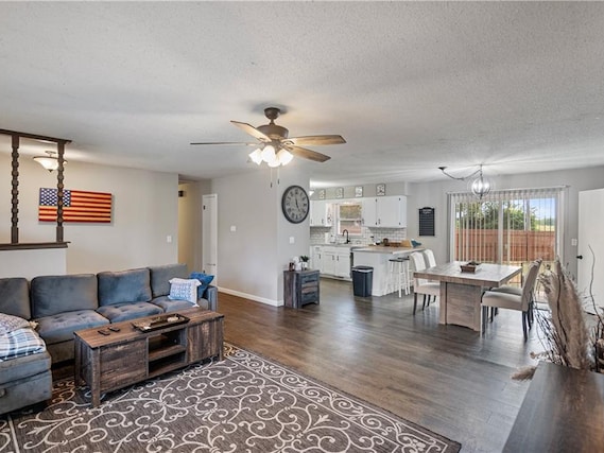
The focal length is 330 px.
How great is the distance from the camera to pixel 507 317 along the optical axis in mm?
5107

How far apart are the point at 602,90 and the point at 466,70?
3.85 ft

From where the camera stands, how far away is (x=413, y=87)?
2.40 meters

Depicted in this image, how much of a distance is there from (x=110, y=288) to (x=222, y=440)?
8.88ft

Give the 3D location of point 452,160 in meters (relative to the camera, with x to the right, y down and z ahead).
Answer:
(2.28, -1.00, 5.03)

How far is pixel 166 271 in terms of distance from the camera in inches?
180

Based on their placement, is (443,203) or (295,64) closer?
(295,64)

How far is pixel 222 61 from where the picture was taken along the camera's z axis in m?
2.00

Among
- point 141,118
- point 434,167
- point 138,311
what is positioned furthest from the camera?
point 434,167

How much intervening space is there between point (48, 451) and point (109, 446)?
1.19 ft

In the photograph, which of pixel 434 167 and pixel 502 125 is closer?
pixel 502 125

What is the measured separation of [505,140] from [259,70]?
3144mm

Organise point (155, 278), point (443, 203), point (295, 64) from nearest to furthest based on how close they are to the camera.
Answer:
point (295, 64) → point (155, 278) → point (443, 203)

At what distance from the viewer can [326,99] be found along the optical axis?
8.54ft

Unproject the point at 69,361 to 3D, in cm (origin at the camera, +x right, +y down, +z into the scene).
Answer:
(-230, 133, 322)

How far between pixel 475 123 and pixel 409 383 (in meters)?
2.52

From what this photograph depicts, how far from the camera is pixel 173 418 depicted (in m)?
2.41

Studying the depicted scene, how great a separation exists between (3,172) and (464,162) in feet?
22.4

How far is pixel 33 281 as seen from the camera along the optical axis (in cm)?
352

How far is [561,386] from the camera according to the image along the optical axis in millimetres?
1194

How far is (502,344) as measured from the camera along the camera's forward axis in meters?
3.94

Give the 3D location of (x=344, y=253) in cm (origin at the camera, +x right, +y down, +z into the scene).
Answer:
(106, 66, 827)

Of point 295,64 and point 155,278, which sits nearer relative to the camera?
point 295,64
